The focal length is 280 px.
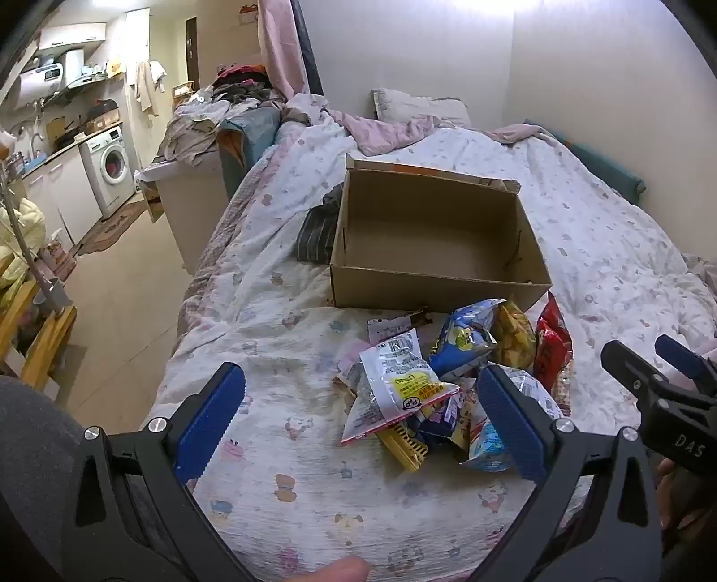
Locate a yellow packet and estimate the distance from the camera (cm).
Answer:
(517,334), 24.9 cm

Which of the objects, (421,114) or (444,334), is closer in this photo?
(444,334)

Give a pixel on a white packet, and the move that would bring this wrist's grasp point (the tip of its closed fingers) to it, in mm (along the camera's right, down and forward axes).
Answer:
(399, 385), offset (31, 42, 75)

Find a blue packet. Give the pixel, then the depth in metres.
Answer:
[466, 336], 0.227 metres

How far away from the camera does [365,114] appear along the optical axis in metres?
1.504

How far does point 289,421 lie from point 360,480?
3.63 inches

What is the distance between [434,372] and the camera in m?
0.221

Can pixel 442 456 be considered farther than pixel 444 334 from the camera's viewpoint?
No

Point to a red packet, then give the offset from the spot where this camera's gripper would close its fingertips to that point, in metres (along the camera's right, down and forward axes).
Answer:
[553,345], offset (0.189, 0.022, 0.088)

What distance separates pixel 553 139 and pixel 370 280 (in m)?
1.348

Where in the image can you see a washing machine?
(110, 166)

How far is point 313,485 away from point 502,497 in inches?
6.62

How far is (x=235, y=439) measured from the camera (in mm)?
219

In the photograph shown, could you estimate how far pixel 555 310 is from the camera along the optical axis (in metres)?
0.252

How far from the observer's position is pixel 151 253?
4.165 ft

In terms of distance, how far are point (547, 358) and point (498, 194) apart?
27.8 cm

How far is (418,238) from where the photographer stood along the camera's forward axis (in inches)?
17.67

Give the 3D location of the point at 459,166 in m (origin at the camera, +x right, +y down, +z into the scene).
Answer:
(0.314, -0.385, 0.777)

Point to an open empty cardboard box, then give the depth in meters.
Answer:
(430, 287), 0.308 meters

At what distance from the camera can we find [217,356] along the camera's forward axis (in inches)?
11.85

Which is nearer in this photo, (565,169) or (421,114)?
(565,169)

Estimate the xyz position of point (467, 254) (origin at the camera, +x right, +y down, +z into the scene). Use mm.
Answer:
(179, -54, 435)

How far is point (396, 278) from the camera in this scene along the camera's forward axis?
299 millimetres
